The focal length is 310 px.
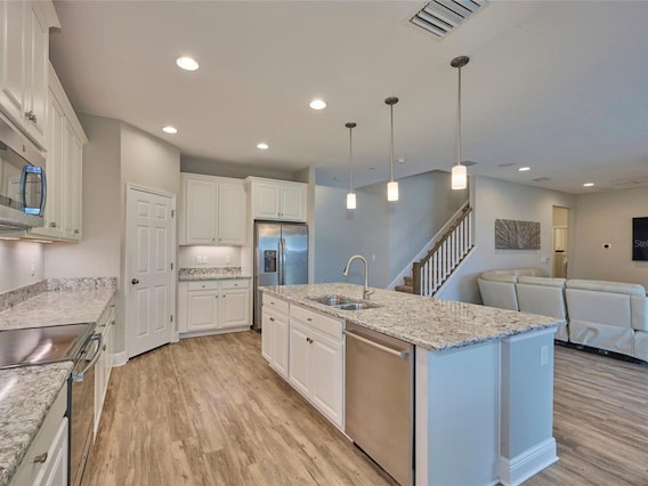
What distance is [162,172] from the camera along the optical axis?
13.8ft

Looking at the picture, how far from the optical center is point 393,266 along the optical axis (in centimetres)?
746

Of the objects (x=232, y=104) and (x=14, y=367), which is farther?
(x=232, y=104)

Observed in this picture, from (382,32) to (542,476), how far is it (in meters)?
3.02

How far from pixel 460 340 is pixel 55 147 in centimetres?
304

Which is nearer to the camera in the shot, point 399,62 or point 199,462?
point 199,462

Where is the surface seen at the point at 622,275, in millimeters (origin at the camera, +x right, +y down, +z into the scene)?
(6866, 749, 7580)

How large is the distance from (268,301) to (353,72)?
2.38 m

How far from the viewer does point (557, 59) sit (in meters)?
2.50

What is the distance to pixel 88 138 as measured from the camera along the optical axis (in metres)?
3.38

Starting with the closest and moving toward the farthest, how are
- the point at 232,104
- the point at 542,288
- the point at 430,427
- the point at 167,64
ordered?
the point at 430,427
the point at 167,64
the point at 232,104
the point at 542,288

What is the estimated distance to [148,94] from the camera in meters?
2.91

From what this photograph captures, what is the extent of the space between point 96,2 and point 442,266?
5917 millimetres

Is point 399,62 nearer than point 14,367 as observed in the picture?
No

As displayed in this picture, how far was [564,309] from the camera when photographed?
4500 mm

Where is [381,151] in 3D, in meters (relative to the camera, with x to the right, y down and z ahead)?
(0.85, -1.37, 4.74)

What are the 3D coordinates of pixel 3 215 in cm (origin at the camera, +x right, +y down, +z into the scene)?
(-125, -11, 117)

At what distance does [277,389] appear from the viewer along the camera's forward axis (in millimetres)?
3072

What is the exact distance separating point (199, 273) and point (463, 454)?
4424mm

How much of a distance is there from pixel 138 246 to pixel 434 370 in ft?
11.9

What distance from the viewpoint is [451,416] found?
1722mm

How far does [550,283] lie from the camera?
456 centimetres

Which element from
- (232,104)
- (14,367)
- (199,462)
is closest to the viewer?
(14,367)
